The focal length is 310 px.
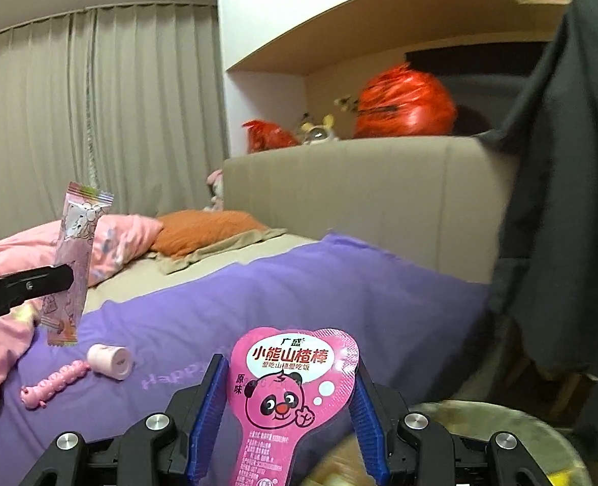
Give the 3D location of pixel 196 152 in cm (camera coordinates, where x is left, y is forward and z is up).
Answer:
(77.9, 228.1, 71.8)

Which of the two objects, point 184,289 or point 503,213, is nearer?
point 503,213

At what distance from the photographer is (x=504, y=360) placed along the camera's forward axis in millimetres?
772

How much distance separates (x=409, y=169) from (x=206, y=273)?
618 millimetres

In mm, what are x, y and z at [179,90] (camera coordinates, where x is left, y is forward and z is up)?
(891, 2102, 1206)

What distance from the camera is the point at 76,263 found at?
0.574 ft

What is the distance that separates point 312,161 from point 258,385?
1.03 meters

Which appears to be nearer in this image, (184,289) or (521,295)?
(521,295)

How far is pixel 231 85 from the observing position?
5.361ft

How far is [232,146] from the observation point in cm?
172.2

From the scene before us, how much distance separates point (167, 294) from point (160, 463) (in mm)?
714

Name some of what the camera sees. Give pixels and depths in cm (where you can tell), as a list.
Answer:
- bright pink panda snack packet [285, 400]: 9.5 cm
- trash bin [554, 460]

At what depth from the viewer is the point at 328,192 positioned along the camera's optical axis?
3.404 feet

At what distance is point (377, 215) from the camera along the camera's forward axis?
2.902ft

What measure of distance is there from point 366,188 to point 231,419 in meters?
0.74

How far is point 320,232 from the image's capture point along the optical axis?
109.7 cm

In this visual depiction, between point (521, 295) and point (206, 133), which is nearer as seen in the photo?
point (521, 295)

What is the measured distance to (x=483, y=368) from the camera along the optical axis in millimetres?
632
